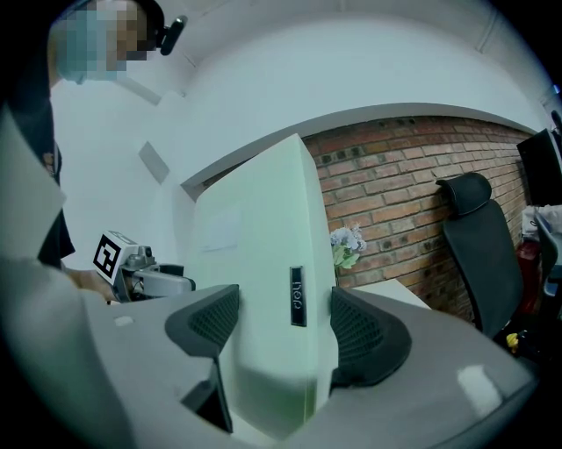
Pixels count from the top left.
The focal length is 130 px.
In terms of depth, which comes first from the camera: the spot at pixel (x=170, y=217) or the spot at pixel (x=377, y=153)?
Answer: The spot at pixel (x=377, y=153).
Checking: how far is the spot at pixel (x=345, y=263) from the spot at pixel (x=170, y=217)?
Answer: 798 millimeters.
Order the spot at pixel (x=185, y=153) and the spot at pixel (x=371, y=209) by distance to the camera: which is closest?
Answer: The spot at pixel (x=371, y=209).
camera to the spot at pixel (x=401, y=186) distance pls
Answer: 431 millimeters.
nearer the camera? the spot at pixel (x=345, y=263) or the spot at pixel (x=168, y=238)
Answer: The spot at pixel (x=345, y=263).
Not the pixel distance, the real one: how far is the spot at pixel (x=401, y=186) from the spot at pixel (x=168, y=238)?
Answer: 1055 millimeters.
